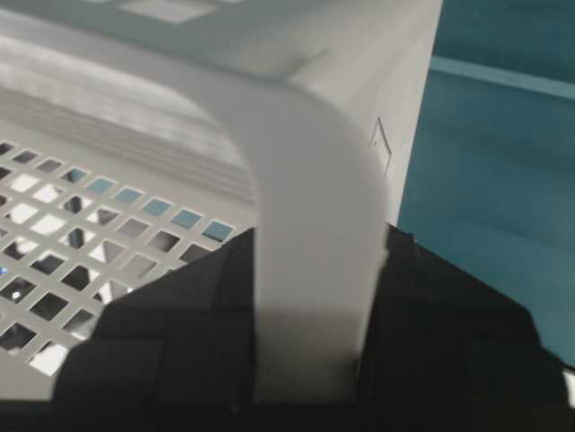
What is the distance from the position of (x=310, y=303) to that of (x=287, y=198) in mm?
18

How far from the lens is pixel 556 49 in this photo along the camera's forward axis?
1.620 ft

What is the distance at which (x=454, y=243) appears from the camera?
627mm

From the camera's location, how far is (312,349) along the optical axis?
3.79 inches

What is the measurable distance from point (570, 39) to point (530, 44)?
1.23 inches

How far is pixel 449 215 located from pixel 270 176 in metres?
0.559

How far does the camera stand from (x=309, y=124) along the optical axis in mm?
82

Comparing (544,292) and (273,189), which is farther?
(544,292)

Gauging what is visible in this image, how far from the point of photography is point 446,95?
1.849 feet

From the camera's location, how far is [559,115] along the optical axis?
0.516 m

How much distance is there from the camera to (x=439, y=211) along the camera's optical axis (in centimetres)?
62.0

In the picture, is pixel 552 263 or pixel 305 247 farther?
pixel 552 263

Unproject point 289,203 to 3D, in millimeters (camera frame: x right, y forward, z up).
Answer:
(1, 87, 3)

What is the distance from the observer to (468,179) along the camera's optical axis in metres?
0.588

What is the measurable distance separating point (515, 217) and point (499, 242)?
3.4 cm

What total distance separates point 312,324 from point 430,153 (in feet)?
1.743

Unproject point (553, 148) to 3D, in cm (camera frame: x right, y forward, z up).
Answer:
(24.5, 53.0, 6.9)

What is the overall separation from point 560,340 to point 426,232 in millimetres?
176

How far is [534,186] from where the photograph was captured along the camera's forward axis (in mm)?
555

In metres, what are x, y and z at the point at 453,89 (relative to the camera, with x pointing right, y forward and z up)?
(0.162, 0.558, 0.129)
